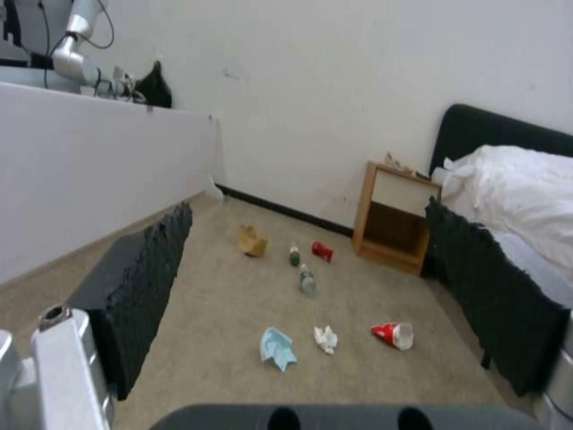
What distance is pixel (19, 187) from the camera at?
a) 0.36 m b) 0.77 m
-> b
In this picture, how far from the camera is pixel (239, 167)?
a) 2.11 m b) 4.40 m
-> a
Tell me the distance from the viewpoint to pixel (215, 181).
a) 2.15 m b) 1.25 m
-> a
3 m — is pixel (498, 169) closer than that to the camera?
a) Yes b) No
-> a
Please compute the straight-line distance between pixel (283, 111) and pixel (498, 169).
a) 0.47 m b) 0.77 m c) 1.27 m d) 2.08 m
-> c
